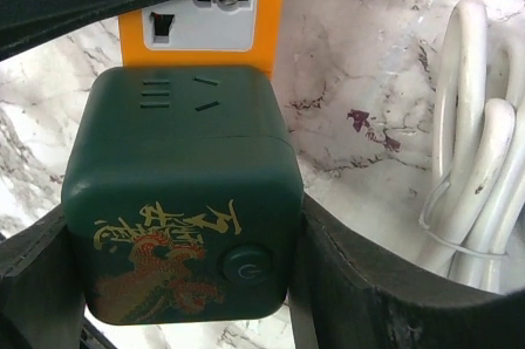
Q1. The dark green cube plug would fall on which page of a book spread, right or left, if the image is printed as-is?
A1. left

Q2. If you cut the photo in half but wanted to keep the dark green cube plug, which half would you throw away, right or left?
A2. right

